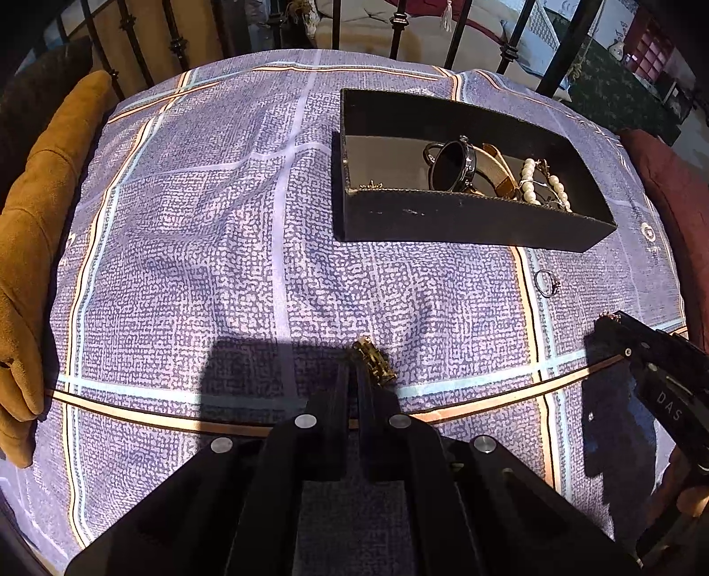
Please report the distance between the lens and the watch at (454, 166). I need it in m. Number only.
0.138
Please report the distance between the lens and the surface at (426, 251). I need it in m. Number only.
0.146
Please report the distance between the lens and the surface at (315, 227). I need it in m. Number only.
0.140
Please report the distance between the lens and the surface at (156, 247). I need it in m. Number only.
0.129
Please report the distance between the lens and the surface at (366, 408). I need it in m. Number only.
0.087
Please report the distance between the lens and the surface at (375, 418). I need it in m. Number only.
0.083
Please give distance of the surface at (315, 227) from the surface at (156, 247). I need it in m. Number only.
0.098
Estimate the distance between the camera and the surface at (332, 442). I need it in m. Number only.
0.073
